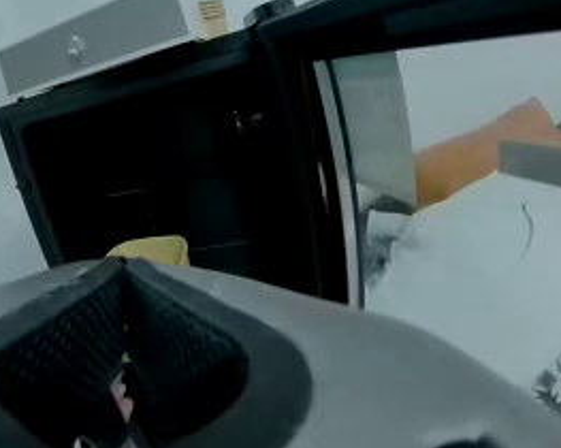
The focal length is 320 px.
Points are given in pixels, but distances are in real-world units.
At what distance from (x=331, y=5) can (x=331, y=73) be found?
0.086m

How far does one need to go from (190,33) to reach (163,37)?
0.093ft

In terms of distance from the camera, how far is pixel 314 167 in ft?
0.986

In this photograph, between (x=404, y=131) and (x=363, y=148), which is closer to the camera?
(x=404, y=131)

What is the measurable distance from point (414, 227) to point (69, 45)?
54.9 cm

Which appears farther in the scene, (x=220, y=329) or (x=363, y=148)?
(x=363, y=148)

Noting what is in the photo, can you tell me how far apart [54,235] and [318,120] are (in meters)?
0.348

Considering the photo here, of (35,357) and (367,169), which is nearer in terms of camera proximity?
(35,357)

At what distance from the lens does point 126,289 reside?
10.2 centimetres

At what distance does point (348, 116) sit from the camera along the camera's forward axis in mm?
276

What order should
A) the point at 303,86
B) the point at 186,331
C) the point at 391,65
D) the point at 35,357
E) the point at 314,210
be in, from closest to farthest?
1. the point at 35,357
2. the point at 186,331
3. the point at 391,65
4. the point at 303,86
5. the point at 314,210

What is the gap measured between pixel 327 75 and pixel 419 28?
0.381 feet

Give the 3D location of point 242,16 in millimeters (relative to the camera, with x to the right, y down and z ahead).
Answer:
(-45, -390, 548)

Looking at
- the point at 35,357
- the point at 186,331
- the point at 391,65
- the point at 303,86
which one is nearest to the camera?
the point at 35,357

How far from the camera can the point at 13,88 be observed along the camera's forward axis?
262 millimetres

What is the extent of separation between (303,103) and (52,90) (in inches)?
11.20

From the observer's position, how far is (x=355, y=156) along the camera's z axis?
294 millimetres

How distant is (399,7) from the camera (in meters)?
0.142

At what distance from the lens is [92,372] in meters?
0.090

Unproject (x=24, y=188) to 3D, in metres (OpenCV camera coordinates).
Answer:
(-0.314, -0.024, 0.325)

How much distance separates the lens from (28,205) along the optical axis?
0.338 m

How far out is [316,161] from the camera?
298 millimetres

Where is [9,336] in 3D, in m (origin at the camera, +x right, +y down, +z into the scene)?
(-0.054, 0.030, 0.057)
